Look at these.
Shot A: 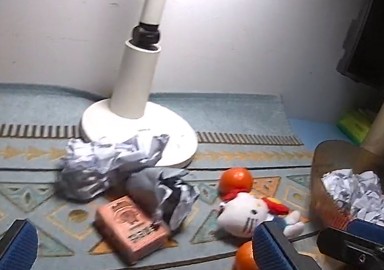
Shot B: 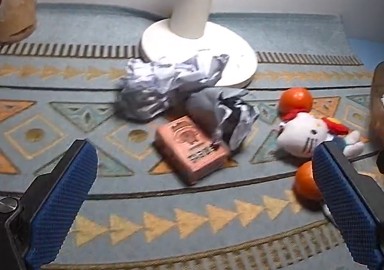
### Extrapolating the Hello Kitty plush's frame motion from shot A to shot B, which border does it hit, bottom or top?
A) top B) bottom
A)

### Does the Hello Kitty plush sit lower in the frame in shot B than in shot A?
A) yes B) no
B)

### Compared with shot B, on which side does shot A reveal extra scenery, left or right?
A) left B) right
B)

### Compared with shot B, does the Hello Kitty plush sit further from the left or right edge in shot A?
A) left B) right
B)

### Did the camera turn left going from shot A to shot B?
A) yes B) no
A)

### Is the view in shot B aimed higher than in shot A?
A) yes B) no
B)

